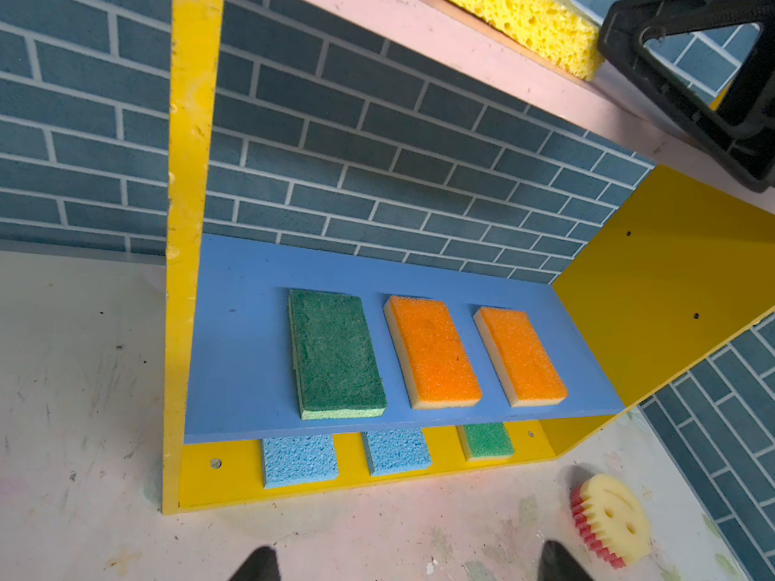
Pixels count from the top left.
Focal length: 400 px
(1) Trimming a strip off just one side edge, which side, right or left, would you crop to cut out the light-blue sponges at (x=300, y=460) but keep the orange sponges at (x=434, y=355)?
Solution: Left
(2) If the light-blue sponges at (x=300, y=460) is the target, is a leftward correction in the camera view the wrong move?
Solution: No
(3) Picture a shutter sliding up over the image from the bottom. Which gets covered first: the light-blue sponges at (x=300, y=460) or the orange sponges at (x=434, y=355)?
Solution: The light-blue sponges
